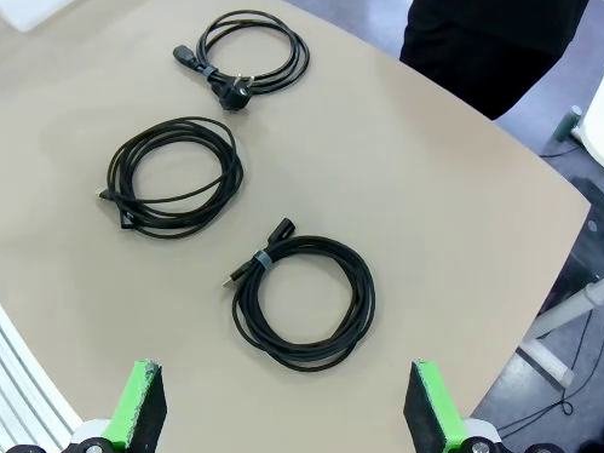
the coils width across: 134 mm
